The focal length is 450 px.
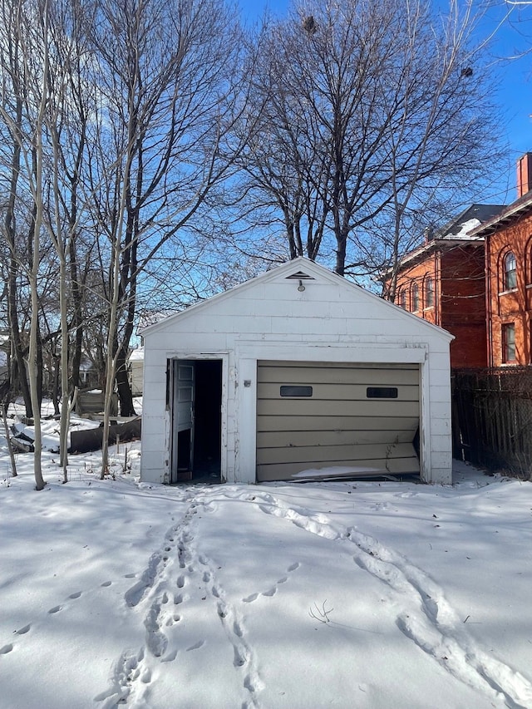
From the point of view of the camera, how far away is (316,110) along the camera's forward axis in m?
14.2

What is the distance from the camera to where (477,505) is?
5703mm

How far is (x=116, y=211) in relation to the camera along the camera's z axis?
1195cm

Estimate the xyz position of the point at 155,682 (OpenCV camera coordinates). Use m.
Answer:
(-0.55, 1.64, 2.26)

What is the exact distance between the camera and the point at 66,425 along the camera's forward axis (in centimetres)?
715

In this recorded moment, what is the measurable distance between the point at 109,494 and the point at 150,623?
3.25 meters

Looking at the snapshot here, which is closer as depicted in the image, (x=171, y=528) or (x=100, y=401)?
(x=171, y=528)

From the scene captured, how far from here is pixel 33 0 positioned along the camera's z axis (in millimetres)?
6605

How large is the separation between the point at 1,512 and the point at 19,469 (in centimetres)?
340

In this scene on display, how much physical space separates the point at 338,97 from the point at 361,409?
34.6 ft

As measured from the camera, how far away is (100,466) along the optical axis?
8367 millimetres

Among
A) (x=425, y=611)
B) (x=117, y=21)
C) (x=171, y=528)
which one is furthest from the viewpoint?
(x=117, y=21)

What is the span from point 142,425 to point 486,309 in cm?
1806

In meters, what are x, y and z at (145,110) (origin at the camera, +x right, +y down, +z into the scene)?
(-2.21, -4.49, 8.33)

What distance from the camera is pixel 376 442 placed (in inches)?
315

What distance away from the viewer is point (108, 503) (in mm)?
5418

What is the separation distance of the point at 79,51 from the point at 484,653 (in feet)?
32.1

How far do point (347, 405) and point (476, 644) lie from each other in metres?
5.33

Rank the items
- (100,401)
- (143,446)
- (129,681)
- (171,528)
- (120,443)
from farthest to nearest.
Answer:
(100,401) → (120,443) → (143,446) → (171,528) → (129,681)

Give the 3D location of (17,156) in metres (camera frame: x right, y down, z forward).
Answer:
(-5.82, -4.63, 10.60)

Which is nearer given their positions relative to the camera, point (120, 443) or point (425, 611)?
point (425, 611)

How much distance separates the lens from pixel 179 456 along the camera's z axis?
27.6 ft

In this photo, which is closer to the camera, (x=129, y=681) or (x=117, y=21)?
(x=129, y=681)
